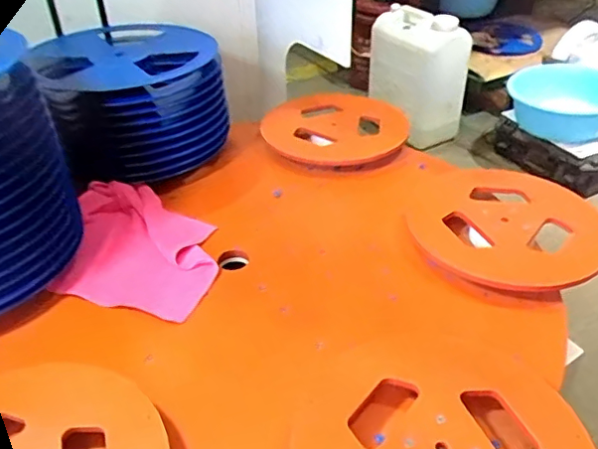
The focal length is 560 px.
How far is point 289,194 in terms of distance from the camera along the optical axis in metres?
0.923

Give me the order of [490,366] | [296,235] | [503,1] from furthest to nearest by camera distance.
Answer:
[503,1] > [296,235] > [490,366]

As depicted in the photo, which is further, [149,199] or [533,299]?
[149,199]

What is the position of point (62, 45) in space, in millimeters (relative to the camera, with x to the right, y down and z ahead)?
(-391, -296, 931)

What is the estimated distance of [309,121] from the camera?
1.053 meters

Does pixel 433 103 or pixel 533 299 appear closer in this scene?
pixel 533 299

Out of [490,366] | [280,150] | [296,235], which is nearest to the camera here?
[490,366]

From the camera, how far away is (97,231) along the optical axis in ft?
2.693

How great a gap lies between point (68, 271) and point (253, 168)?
0.355m

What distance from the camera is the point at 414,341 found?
2.107 ft

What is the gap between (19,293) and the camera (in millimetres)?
682

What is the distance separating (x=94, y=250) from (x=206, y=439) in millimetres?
326

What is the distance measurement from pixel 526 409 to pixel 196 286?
416 mm

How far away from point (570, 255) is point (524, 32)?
1.690 m

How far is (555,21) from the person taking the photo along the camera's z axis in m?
2.377

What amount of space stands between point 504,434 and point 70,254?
1.896 feet

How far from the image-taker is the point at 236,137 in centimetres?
105.0

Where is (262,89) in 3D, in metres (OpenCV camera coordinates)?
(-0.080, -0.299, 1.250)

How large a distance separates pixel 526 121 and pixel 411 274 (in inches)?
46.77

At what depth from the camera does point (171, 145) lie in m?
0.891

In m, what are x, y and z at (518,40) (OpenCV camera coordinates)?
(0.798, -0.671, 2.052)

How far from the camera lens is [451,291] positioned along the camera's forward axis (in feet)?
2.335
